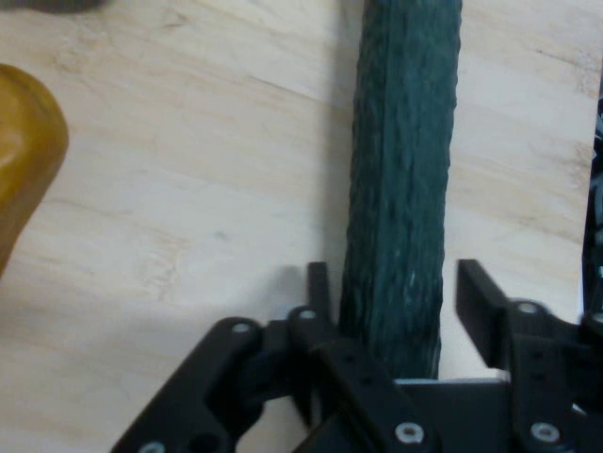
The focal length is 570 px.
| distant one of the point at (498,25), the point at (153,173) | point at (498,25) |
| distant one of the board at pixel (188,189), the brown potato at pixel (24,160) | board |
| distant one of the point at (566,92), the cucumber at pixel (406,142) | point at (566,92) |
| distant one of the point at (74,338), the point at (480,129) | point at (480,129) |
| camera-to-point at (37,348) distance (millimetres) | 180 |
